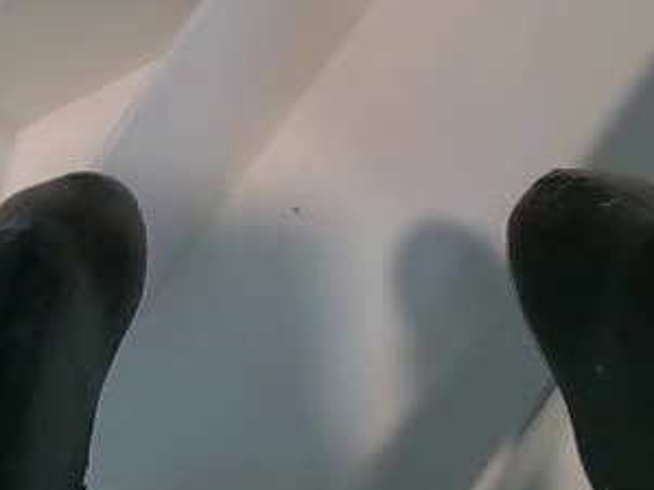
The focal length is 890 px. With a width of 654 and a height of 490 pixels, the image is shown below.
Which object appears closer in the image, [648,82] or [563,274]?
[563,274]

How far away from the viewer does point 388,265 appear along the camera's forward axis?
14.0 centimetres

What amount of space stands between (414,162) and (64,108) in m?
0.071

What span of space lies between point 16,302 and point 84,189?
0.084 feet

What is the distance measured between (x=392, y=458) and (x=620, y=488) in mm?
46

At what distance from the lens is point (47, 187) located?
0.317 feet

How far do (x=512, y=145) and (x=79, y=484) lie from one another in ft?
0.277

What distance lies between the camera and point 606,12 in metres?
0.140

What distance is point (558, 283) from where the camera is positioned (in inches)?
3.78

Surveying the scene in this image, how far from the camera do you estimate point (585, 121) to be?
0.449 ft

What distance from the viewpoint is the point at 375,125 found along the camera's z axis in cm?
14.8

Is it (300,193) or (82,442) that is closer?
(82,442)

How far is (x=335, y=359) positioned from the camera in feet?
0.448

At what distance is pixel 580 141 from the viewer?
13.6 centimetres

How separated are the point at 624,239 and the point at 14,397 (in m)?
0.055

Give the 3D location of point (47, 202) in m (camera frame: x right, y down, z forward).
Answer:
(-0.028, -0.004, 0.088)

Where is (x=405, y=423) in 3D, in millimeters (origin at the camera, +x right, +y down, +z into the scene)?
(11, 25, 129)

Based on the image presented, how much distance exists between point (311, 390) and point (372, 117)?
0.151 feet

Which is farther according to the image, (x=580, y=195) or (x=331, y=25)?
(x=331, y=25)

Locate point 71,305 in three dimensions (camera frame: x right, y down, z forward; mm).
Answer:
(-23, 5, 79)

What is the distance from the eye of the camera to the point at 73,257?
0.082 metres
